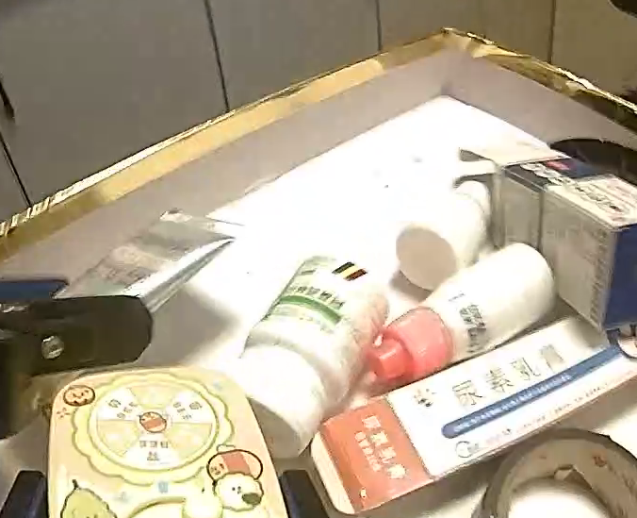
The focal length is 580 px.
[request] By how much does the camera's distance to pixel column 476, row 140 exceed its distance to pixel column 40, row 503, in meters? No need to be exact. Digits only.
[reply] 0.20
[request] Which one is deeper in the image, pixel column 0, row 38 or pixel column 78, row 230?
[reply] pixel column 0, row 38
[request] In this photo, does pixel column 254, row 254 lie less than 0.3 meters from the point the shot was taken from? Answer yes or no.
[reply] Yes
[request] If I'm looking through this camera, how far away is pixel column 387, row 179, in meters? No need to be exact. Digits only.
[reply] 0.26
